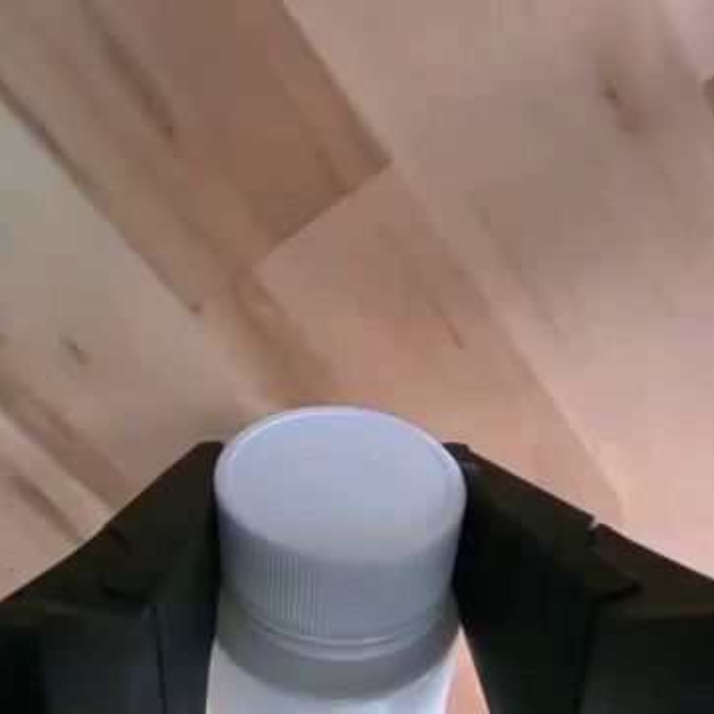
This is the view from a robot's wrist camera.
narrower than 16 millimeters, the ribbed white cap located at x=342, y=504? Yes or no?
no
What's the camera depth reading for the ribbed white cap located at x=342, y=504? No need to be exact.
84 millimeters
